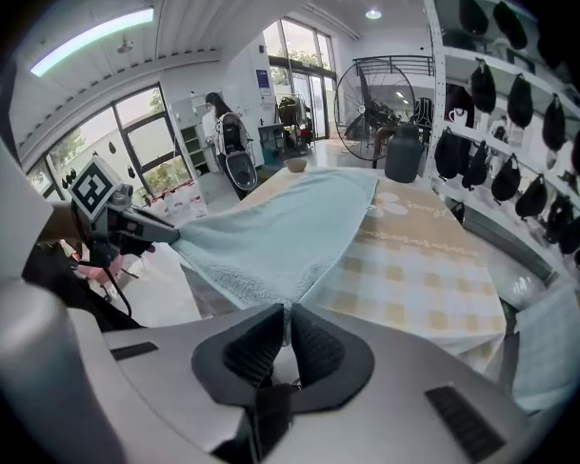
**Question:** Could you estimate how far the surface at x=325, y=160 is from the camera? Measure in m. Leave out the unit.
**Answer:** 2.51

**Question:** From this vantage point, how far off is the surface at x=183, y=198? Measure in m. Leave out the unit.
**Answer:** 2.22

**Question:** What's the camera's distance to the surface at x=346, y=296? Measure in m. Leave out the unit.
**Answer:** 0.20

